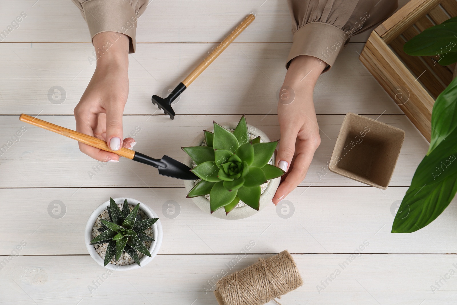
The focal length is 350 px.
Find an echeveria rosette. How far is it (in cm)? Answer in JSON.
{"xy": [232, 167], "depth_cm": 34.3}
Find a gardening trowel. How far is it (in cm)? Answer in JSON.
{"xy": [98, 143], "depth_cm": 36.7}
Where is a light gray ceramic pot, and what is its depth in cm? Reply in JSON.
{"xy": [240, 209], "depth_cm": 38.8}
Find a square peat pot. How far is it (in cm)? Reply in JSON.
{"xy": [366, 151], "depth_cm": 48.8}
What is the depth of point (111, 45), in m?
0.442
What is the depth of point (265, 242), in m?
0.485
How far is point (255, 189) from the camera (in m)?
0.342
